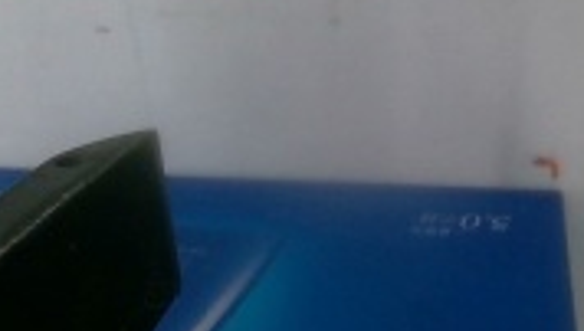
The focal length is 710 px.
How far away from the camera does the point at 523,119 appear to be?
0.247 metres

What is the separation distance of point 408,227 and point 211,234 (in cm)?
6.5

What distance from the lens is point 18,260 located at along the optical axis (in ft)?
0.245

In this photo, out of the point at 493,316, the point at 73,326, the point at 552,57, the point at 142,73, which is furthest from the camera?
the point at 142,73

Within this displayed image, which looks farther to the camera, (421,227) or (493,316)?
(421,227)

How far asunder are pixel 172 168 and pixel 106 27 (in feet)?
0.193

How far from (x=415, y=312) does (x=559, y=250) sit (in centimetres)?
5.7

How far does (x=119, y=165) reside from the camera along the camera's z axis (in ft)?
0.299

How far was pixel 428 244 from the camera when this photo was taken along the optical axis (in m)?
0.227

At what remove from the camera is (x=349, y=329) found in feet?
0.630

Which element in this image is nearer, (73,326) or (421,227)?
(73,326)

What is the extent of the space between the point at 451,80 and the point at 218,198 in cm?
9.6

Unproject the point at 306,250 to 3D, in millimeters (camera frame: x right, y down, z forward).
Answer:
(6, 27, 231)

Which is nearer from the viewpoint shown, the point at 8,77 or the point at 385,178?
the point at 385,178

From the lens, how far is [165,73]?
281 mm

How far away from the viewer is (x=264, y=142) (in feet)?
0.922

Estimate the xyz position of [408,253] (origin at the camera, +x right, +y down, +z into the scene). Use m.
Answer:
(0.037, 0.028, 0.223)

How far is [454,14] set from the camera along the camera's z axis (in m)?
0.239

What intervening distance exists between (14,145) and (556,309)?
22.5cm

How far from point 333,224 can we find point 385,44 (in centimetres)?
6.6

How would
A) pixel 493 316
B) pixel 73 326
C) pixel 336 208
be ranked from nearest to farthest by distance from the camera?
pixel 73 326, pixel 493 316, pixel 336 208

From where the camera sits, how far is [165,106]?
287mm

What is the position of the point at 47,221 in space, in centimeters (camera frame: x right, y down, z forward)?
(-2.4, 0.5, 7.9)
